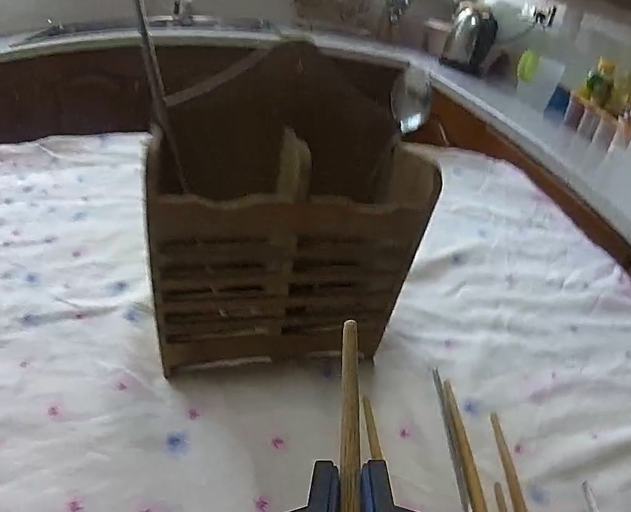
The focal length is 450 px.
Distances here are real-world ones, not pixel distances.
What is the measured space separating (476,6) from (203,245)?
1826 millimetres

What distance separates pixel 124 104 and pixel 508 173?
1.008 meters

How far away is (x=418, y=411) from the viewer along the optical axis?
0.267m

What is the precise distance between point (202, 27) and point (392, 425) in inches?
53.08

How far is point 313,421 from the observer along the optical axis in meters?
0.248

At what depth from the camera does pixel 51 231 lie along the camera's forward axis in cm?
35.9

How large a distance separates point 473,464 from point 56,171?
1.634ft

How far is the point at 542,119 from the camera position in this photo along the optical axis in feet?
3.284

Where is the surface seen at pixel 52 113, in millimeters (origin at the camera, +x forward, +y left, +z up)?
(1091, 738, 444)

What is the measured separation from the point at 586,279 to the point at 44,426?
1.755 feet

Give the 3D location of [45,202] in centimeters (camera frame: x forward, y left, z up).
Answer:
(39.7, 26.9, 6.8)

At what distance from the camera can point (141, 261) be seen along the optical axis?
1.117 feet

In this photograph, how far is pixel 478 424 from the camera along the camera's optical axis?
10.46 inches

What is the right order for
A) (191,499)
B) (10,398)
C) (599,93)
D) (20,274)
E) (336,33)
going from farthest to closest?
(336,33)
(599,93)
(20,274)
(10,398)
(191,499)

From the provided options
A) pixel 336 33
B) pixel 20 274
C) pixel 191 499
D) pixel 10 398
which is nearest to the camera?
pixel 191 499

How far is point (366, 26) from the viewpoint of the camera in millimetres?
1526

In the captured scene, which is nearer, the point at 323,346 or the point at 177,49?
the point at 323,346

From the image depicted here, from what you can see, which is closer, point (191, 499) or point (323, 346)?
point (191, 499)

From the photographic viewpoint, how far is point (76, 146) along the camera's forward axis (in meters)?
0.491

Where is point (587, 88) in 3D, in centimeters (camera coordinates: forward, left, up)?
(111.7, -77.7, 55.0)

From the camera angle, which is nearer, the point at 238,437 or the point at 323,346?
the point at 238,437

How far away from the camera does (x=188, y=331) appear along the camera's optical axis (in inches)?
9.57

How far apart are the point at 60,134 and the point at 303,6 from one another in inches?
35.17
